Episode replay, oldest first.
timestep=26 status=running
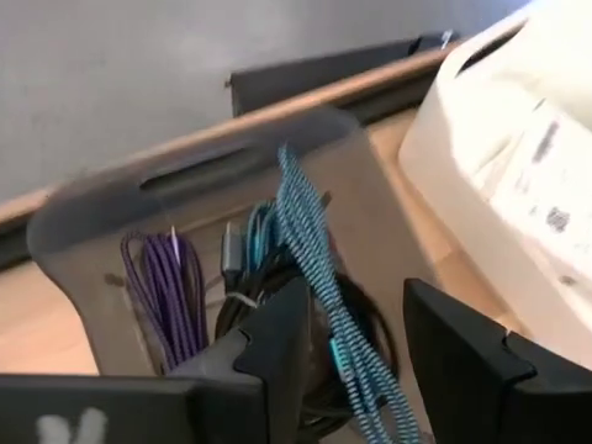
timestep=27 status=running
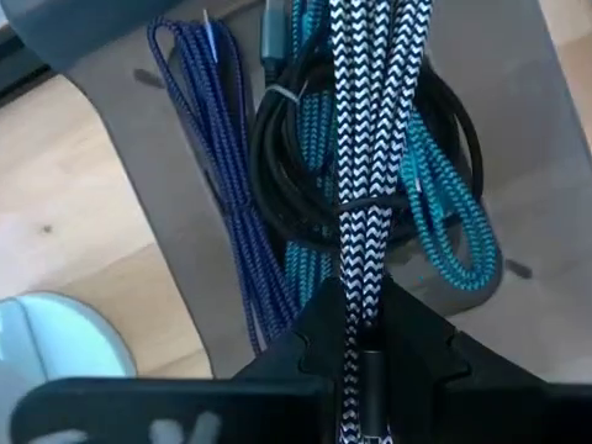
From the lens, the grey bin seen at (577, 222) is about 179 millimeters away.
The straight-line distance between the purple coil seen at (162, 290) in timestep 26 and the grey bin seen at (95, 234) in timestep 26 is 49 millimeters.
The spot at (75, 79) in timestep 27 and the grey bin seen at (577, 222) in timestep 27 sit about 252 millimeters from each other.
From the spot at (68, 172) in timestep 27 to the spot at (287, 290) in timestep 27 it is 131 millimeters.
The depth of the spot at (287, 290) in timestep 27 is 179 millimeters.
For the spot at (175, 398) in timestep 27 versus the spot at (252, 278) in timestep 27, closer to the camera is the spot at (175, 398) in timestep 27.
